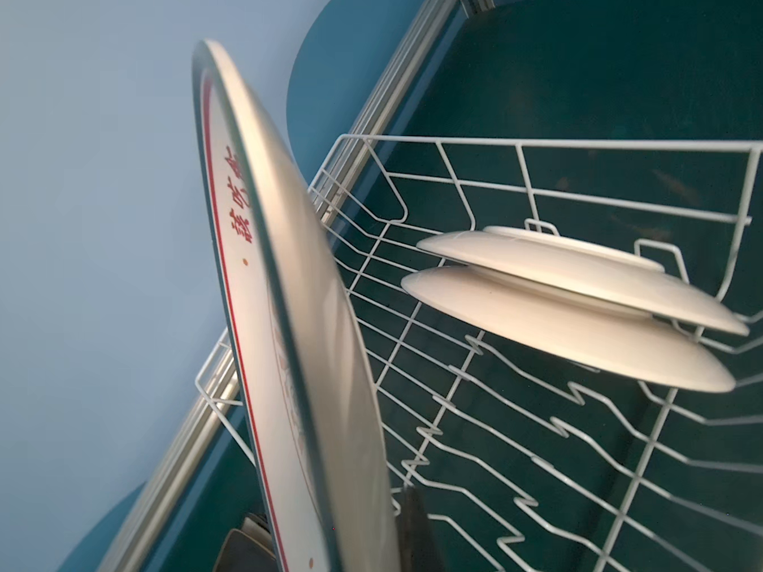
In reality, the round plate at (x=636, y=347) is 2 cm wide.
Looking through the camera, the round plate at (x=636, y=347) is about 15 cm away.
The dish rack sits 26 cm from the camera.
